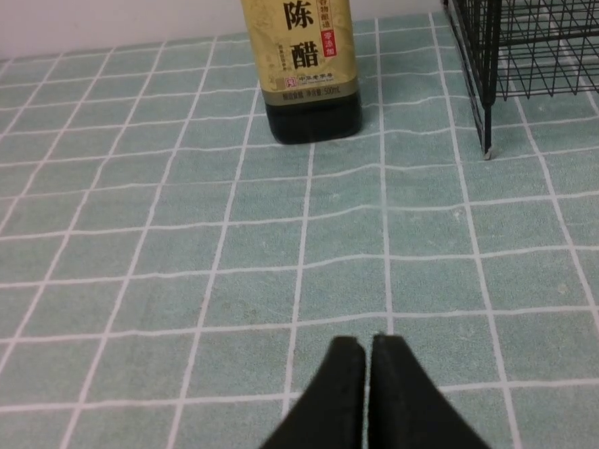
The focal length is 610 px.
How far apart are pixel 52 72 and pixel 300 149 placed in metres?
0.27

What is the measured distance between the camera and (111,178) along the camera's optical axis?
410 mm

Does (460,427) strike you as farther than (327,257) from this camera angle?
No

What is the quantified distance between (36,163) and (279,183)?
17.9 cm

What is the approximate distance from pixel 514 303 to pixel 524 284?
1.4 centimetres

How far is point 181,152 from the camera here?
0.42 metres

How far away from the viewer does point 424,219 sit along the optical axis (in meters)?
0.33

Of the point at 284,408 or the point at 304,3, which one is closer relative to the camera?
the point at 284,408

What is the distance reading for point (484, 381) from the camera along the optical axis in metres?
0.25

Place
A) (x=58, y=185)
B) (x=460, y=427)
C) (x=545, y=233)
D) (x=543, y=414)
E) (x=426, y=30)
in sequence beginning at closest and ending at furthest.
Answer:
(x=460, y=427)
(x=543, y=414)
(x=545, y=233)
(x=58, y=185)
(x=426, y=30)

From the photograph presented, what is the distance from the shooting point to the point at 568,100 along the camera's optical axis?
40.2 cm

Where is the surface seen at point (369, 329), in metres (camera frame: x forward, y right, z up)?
(0.278, 0.032, -0.048)

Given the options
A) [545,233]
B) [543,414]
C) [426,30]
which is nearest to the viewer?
[543,414]

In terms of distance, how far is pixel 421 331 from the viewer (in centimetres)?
27.3

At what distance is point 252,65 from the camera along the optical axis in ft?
1.68

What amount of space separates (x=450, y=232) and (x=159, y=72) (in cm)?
31.4

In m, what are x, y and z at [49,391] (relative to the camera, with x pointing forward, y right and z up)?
(0.281, -0.110, -0.074)

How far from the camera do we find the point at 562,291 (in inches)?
10.96

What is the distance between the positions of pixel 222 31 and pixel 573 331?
0.43 meters

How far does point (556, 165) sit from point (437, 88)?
0.12 meters

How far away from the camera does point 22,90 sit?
532 mm

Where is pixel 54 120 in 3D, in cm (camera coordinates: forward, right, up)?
(48.4, -18.4, 7.9)
